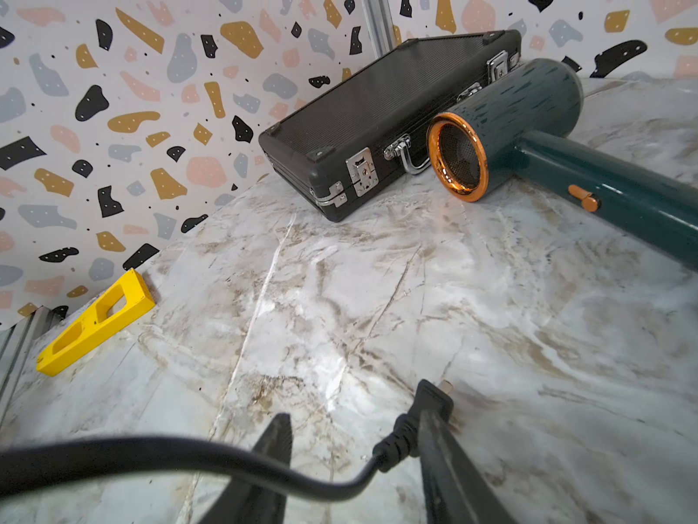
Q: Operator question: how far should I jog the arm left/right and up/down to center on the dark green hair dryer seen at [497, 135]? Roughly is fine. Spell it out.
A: eleven centimetres right and seven centimetres up
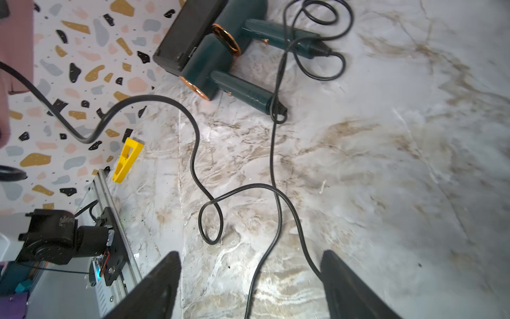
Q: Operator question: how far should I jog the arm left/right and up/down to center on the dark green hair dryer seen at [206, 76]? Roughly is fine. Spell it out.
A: nine centimetres left and six centimetres up
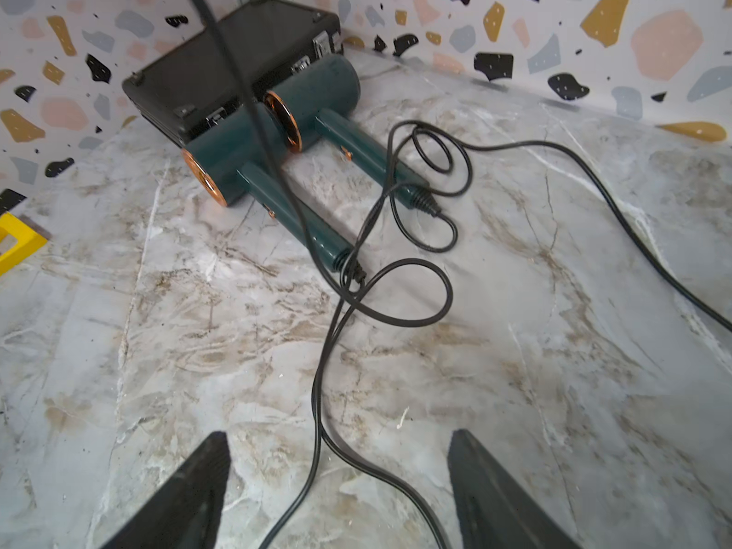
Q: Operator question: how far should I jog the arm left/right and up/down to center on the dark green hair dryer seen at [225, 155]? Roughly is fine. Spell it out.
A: thirteen centimetres left and four centimetres up
